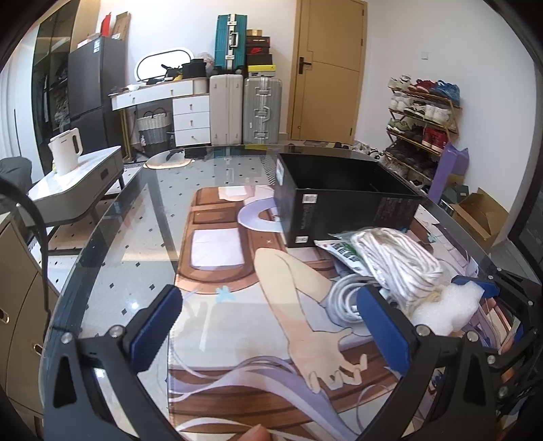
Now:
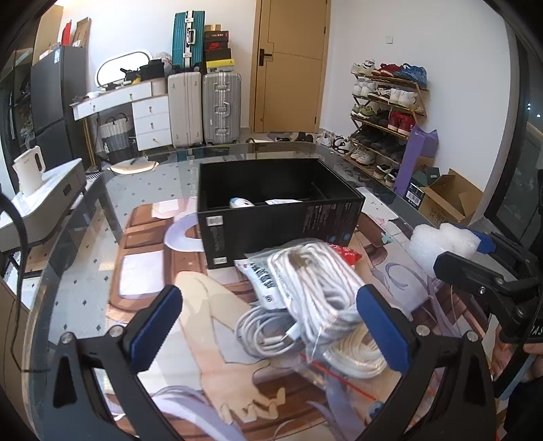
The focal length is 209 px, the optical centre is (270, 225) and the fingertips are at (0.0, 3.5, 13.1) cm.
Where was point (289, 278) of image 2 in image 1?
[377, 251]
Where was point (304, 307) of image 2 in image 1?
[395, 272]
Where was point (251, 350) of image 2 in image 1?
[337, 319]
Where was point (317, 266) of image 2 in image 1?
[395, 244]
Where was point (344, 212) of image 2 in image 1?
[406, 208]
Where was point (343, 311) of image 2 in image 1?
[426, 274]
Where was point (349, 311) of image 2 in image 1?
[430, 275]
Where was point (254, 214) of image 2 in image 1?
[342, 197]
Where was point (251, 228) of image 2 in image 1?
[335, 211]
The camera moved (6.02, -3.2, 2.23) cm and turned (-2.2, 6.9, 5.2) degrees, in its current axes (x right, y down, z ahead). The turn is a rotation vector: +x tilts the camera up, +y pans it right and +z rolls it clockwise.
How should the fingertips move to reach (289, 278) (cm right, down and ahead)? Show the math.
Match in image 1: (377, 251)
Lens distortion: too large to triangulate
Depth: about 15.3 cm
Right of the camera: about 1.5 cm
Down from the camera: about 4.0 cm
From the fingertips = (right, down, depth) - fingertips = (1.5, 4.0, 15.3) - (0.0, 3.5, 13.1) = (1.5, 0.5, 2.2) cm
Between the fingers? no
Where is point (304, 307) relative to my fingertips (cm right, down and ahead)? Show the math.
Match in image 1: (395, 272)
Lens distortion: too large to triangulate
Depth: about 12.9 cm
Right of the camera: about 2.3 cm
Down from the camera: about 5.4 cm
From the fingertips = (right, down, depth) - fingertips = (2.3, 5.4, 12.9) - (0.0, 3.5, 13.1) = (2.3, 1.9, -0.2) cm
Between the fingers? maybe
